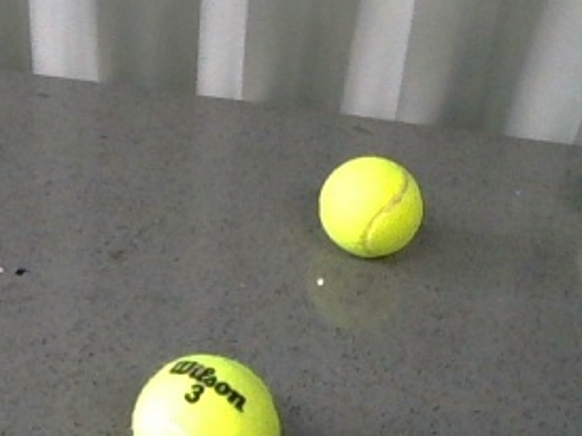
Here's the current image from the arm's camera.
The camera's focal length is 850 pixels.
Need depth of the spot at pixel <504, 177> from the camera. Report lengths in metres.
Close to 0.701 m.
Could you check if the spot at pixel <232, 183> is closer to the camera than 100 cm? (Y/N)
Y.
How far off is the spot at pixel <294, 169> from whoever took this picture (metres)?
0.666 m or so.
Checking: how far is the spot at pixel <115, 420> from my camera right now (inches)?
16.8 in.
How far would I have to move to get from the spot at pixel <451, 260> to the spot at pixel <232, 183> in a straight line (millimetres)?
I get 165 mm.
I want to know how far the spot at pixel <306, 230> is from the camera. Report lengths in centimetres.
It's roughly 59.4 cm from the lens.
